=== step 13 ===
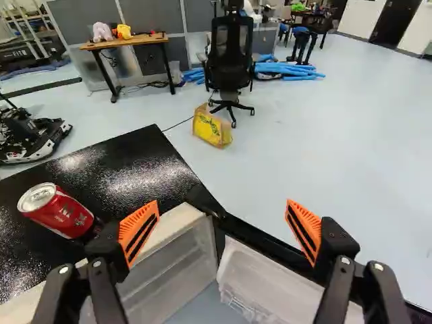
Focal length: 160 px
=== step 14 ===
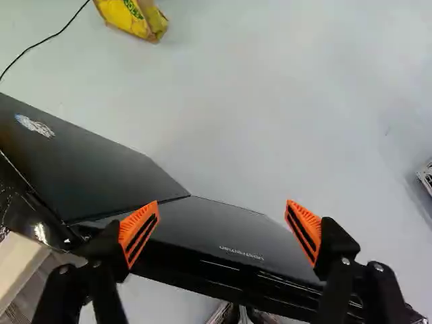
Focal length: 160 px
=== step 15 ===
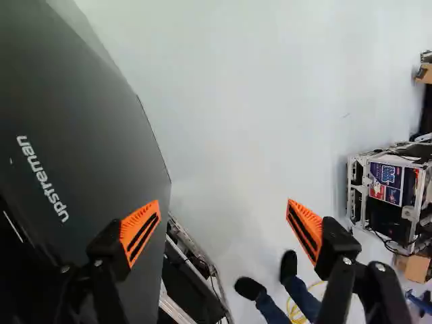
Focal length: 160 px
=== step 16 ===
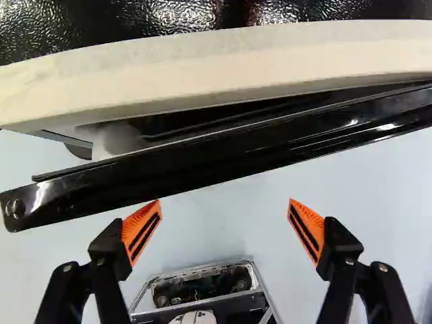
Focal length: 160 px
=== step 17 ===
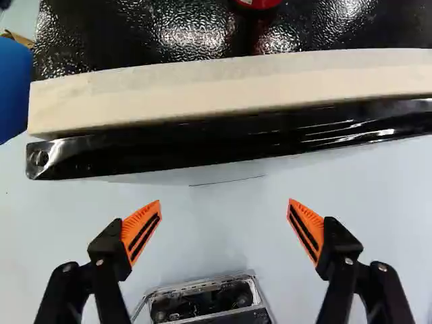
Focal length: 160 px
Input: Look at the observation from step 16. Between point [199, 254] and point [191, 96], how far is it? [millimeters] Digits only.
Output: 927
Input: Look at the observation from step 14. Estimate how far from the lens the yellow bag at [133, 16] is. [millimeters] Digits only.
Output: 986
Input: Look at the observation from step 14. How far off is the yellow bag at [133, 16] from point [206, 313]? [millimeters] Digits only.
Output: 1843
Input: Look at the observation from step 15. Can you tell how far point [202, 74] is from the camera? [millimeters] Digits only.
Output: 816
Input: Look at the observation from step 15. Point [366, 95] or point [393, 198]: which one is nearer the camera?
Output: point [393, 198]
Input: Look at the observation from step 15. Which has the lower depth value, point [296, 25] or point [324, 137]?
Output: point [296, 25]
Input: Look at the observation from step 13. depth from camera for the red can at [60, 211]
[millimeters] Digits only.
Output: 266
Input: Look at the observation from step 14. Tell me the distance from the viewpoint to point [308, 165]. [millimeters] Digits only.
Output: 1012
